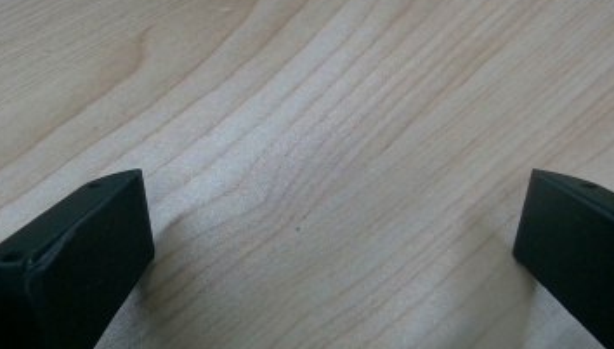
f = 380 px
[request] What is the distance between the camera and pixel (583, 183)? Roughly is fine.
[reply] 80mm
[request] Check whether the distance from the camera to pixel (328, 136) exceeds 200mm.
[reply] no
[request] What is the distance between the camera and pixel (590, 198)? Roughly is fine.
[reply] 73mm
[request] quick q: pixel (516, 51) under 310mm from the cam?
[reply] yes
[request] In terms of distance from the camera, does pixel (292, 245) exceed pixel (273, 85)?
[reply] no
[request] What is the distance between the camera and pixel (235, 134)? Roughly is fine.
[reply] 122mm
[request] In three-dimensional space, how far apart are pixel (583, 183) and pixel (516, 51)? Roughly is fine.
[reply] 79mm
